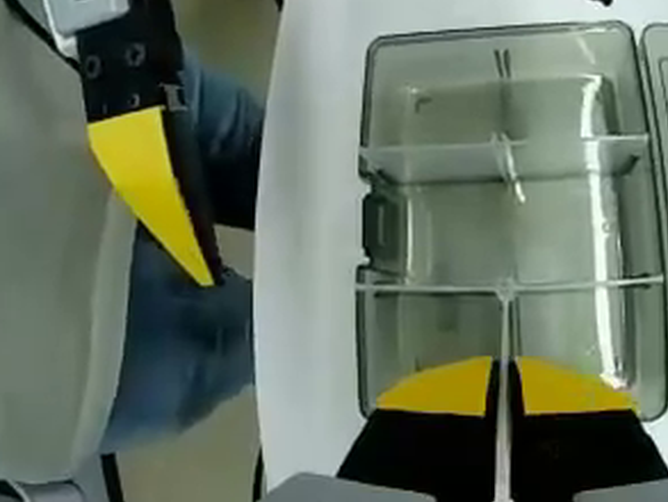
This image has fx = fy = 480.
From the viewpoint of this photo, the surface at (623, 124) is 0.19 meters away.
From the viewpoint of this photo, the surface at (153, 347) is 0.33 meters away.
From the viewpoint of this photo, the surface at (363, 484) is 0.07 meters away.
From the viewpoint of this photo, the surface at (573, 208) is 0.20 meters away.
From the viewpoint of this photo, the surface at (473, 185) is 0.22 meters away.
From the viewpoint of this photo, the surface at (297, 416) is 0.25 meters away.
